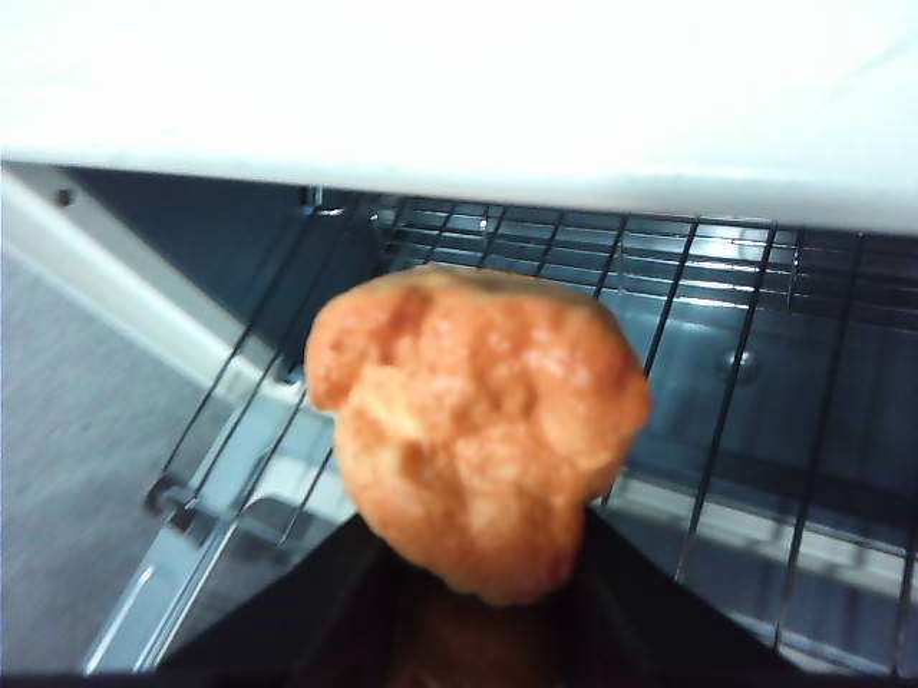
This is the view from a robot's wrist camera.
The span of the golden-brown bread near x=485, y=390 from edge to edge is 1.8 inches.
